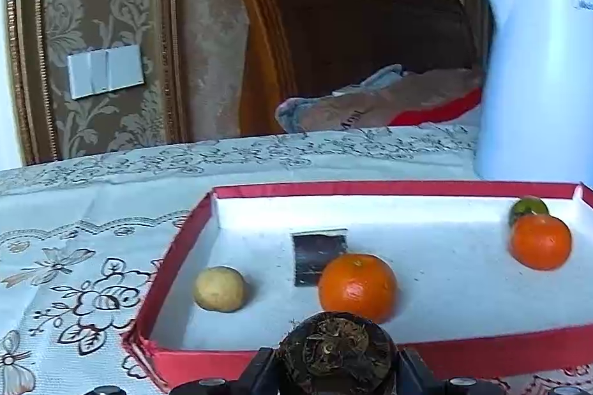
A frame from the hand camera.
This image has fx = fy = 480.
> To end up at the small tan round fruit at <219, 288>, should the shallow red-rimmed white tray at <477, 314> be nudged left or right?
Left
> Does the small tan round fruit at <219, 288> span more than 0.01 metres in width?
Yep
